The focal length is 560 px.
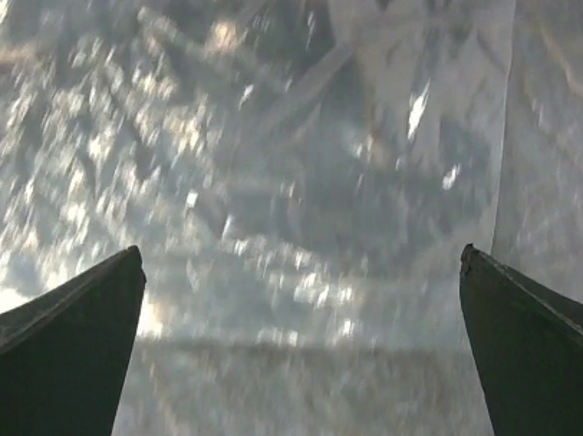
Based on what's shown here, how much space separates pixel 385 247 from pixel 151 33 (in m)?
0.133

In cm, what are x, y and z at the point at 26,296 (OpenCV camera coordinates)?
(-10.9, 3.2, 23.4)

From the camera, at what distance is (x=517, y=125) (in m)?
0.246

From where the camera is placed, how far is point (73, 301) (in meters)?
0.109

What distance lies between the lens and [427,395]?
26.1cm

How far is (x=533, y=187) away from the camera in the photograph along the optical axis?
0.252 metres

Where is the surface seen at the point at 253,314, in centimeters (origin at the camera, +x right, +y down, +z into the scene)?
(-1.6, 4.2, 24.6)

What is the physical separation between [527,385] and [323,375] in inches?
6.13

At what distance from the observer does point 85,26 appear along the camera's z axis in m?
0.220

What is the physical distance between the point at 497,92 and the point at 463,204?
0.170ft

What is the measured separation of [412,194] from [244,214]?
0.074m

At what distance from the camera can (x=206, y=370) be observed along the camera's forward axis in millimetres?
248

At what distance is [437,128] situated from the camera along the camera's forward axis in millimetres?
242

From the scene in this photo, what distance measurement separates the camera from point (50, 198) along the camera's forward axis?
0.752ft

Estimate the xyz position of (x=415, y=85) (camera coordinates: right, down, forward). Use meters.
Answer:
(0.054, -0.057, 0.238)

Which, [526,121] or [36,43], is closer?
[36,43]

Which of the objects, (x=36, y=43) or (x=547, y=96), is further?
(x=547, y=96)

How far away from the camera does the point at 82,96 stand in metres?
0.224

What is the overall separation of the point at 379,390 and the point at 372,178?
9.7cm

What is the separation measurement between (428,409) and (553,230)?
3.99 inches
